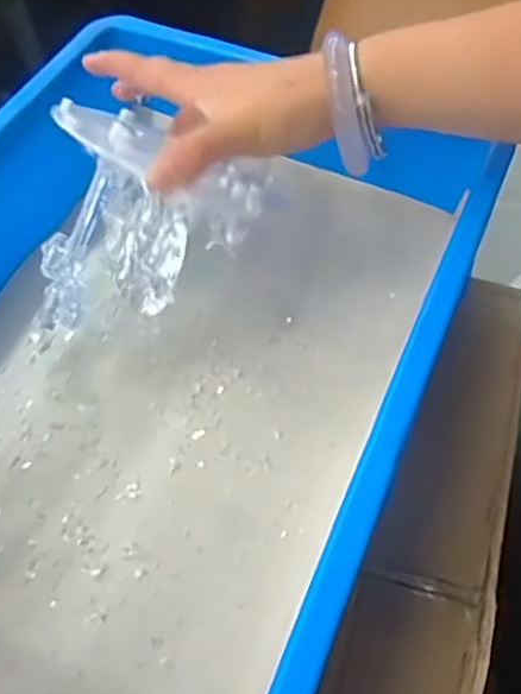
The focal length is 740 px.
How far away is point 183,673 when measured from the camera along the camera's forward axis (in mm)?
343

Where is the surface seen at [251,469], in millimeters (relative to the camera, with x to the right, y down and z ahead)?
(-2, 60, 390)

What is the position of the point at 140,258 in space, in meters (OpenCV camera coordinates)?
(-0.057, -0.046, 0.369)

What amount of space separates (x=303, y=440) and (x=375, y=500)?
3.15 inches

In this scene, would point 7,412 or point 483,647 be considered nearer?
point 483,647

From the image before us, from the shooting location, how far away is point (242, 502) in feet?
1.251

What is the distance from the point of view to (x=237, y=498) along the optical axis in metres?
0.383

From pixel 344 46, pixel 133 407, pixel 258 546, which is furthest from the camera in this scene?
pixel 133 407

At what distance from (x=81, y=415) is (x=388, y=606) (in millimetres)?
182

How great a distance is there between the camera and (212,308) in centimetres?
43.5

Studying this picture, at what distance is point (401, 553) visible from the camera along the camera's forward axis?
0.364 meters

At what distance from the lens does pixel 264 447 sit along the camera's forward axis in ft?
1.301

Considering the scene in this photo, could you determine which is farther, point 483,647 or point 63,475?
point 63,475

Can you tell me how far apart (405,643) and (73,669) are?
14.2 centimetres

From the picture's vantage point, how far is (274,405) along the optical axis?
1.341 ft

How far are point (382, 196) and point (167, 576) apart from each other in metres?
0.247

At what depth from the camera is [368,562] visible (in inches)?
14.36

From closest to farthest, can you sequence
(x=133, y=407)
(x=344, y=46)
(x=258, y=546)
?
(x=344, y=46), (x=258, y=546), (x=133, y=407)

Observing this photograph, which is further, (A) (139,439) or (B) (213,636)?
(A) (139,439)

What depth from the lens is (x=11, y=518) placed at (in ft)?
1.267

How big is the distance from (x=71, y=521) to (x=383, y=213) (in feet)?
0.798

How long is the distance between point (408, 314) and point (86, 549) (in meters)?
0.204

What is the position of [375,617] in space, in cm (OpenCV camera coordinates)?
(5.4, 12.0, 35.3)
